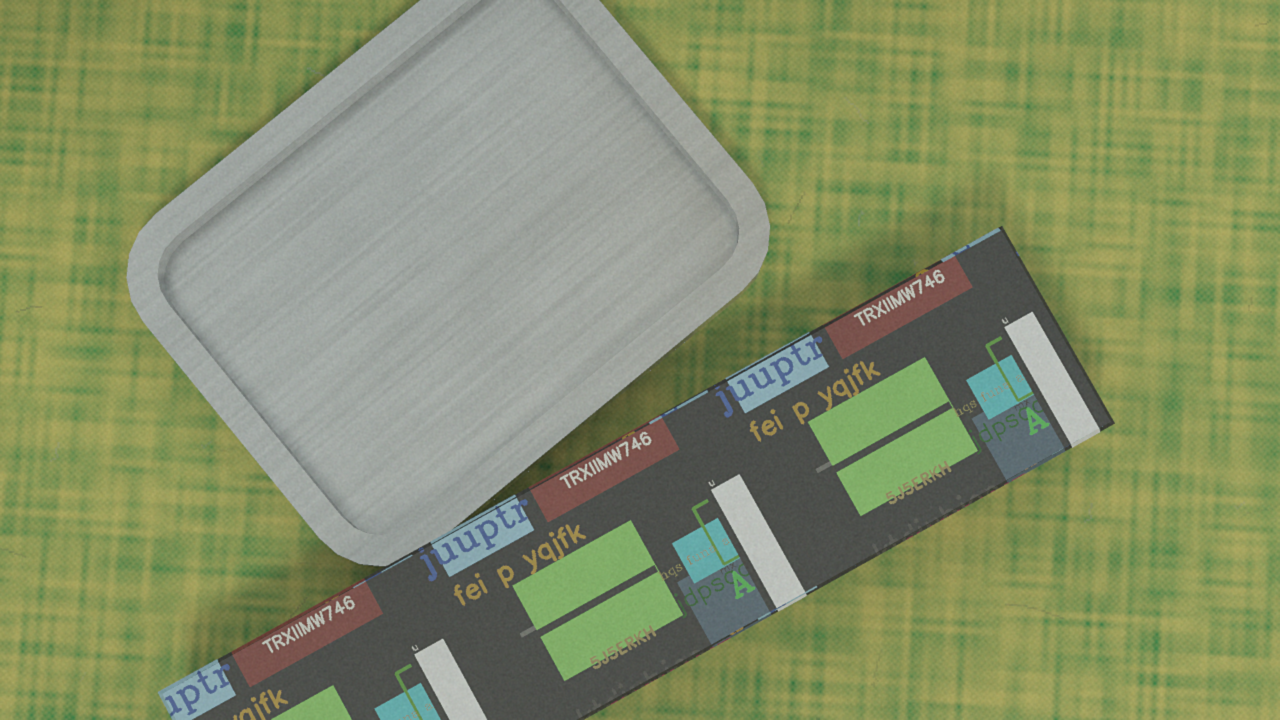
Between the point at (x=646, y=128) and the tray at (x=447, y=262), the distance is 5.3 cm.
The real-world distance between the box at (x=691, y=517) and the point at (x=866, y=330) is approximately 5.3 cm.
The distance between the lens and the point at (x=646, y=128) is 59.3 cm.
